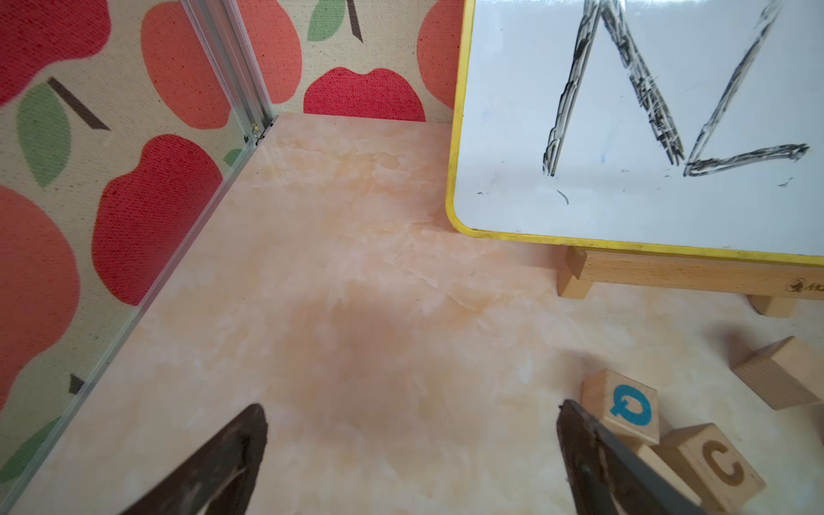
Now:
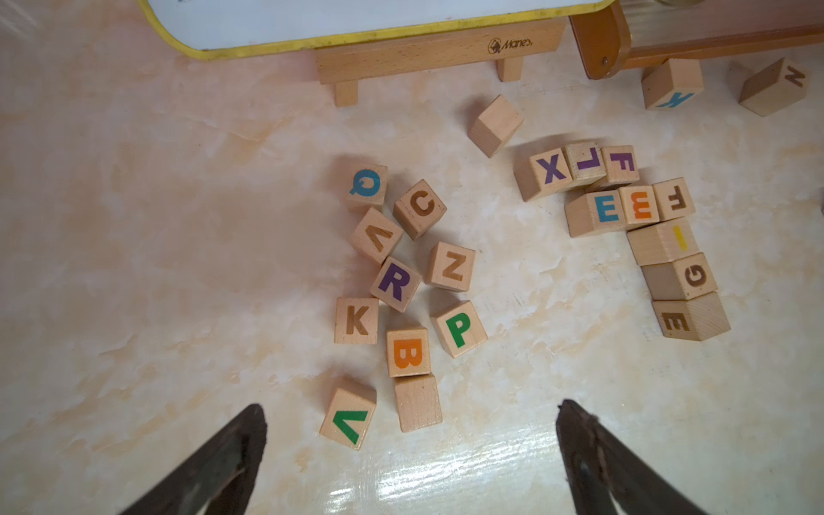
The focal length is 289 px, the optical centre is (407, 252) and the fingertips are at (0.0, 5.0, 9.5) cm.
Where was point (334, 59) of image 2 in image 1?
[607, 262]
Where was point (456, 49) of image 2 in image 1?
[746, 279]
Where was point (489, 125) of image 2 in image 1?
[793, 373]
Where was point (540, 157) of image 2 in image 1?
out of view
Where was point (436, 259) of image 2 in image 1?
out of view
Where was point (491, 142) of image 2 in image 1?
[791, 394]
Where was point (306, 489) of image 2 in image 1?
out of view
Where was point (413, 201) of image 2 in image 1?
[708, 455]
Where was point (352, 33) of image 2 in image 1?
[617, 241]
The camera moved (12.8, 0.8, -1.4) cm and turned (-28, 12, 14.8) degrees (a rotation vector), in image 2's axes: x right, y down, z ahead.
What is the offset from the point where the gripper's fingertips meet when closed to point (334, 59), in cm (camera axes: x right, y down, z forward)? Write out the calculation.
In image 1: (607, 262)
Lens distortion: small
Corrected for the turn = (607, 262) rotated by (28, -12, -14.8) degrees = (527, 72)
Parallax in x = 527 − 334 = 193 px
Pixels from centre = 527 − 407 = 120 px
Depth = (focal length × move right − pixels from centre × move ahead) ÷ parallax = (289 × 12.8 − 120 × (-1.4)) ÷ 193 = (3699.2 − (-168)) ÷ 193 = 3867.2 ÷ 193 = 20.0 cm
Right of the camera ≈ -5.0 cm
Down from the camera ≈ -12.5 cm
Offset = (right, down, depth) − fingertips = (-5.0, -12.5, 20.0) − (0.0, 5.0, 9.5) = (-5.0, -17.5, 10.5) cm
Between the fingers? no
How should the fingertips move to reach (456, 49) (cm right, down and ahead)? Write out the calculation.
In image 1: (746, 279)
Lens distortion: small
Corrected for the turn = (746, 279) rotated by (28, -12, -14.8) degrees = (642, 63)
Parallax in x = 642 − 456 = 186 px
Pixels from centre = 642 − 407 = 235 px
Depth = (focal length × move right − pixels from centre × move ahead) ÷ parallax = (289 × 12.8 − 235 × (-1.4)) ÷ 186 = (3699.2 − (-329)) ÷ 186 = 4028.2 ÷ 186 = 21.7 cm
Right of the camera ≈ 3.8 cm
Down from the camera ≈ -14.3 cm
Offset = (right, down, depth) − fingertips = (3.8, -14.3, 21.7) − (0.0, 5.0, 9.5) = (3.8, -19.3, 12.2) cm
Between the fingers? no
